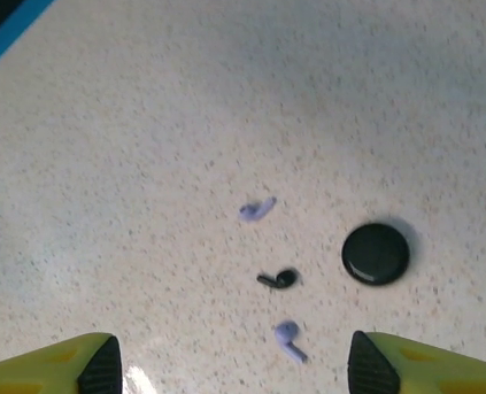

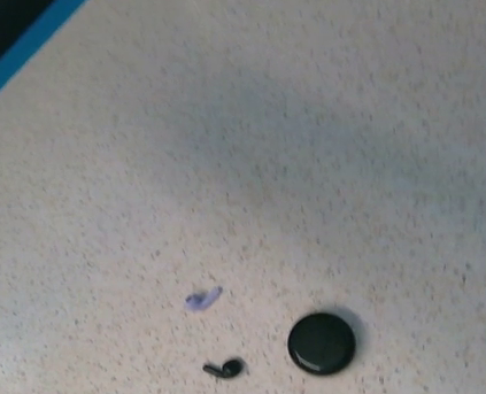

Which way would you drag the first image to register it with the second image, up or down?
down

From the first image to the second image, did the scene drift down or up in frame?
down

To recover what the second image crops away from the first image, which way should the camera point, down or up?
down

